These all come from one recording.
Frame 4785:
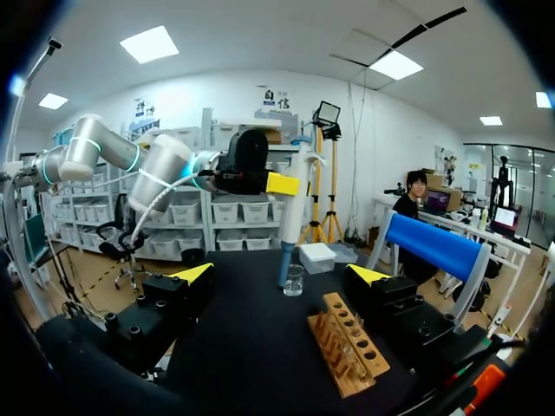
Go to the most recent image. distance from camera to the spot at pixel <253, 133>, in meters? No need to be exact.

0.3

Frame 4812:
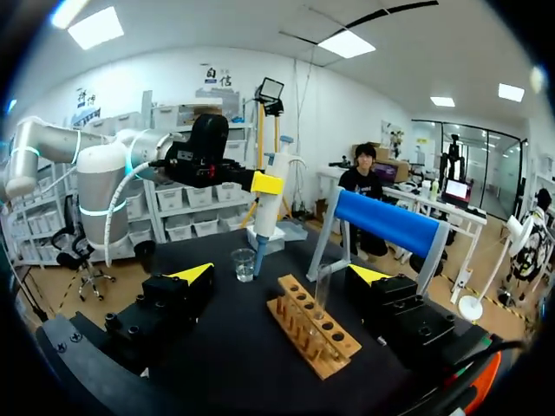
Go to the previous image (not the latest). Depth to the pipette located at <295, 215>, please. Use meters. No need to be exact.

0.2

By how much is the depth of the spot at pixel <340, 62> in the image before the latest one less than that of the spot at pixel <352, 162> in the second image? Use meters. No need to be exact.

1.5

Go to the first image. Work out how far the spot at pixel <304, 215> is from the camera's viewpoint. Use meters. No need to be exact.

2.3

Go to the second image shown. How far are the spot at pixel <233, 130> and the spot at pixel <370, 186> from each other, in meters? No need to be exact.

1.7

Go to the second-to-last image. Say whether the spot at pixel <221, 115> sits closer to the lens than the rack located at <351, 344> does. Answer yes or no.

no

